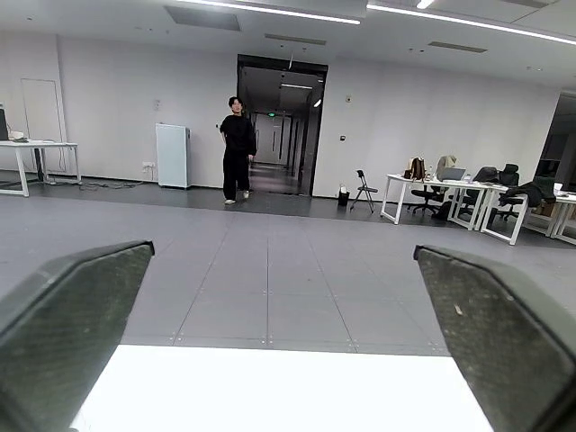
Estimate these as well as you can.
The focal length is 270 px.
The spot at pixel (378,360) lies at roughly 40.8 cm from the camera.
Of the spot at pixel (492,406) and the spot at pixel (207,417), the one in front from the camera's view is the spot at pixel (492,406).
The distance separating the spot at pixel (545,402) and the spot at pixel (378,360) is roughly 40.2 cm.
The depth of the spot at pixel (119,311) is 8.3 cm.
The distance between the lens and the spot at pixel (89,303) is 6.9 cm.
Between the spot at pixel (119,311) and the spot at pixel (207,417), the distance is 28.9 cm.
